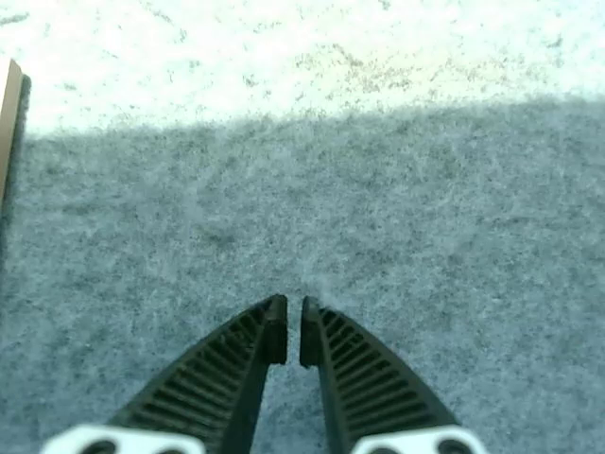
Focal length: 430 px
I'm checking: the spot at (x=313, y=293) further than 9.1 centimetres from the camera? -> Yes.
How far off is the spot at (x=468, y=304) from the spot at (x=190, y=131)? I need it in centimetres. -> 12.4 centimetres.
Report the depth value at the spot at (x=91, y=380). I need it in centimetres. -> 14.3 centimetres.
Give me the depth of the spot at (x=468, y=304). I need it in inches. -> 5.9 inches.
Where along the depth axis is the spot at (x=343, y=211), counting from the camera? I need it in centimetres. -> 16.0 centimetres.
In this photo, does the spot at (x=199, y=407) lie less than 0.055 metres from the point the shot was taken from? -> No.
